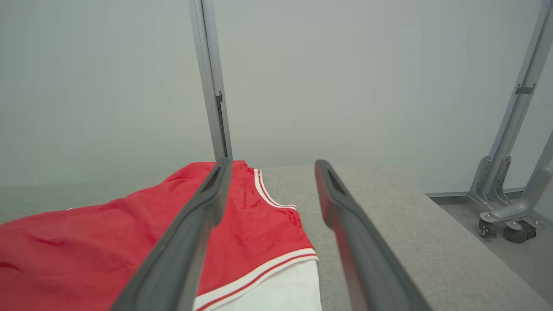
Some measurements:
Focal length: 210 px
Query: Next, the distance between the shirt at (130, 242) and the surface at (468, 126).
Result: 99.6 cm
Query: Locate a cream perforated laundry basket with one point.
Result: no cream perforated laundry basket in view
